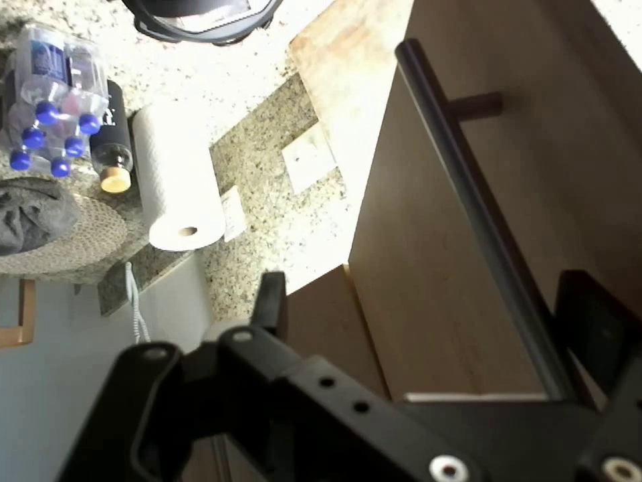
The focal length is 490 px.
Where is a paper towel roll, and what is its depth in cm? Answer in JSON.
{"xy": [180, 198], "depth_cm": 98.3}
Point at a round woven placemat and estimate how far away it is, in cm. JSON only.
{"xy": [94, 239], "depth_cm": 123.8}
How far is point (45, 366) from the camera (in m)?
1.630
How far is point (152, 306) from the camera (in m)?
1.311
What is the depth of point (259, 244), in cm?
108.1
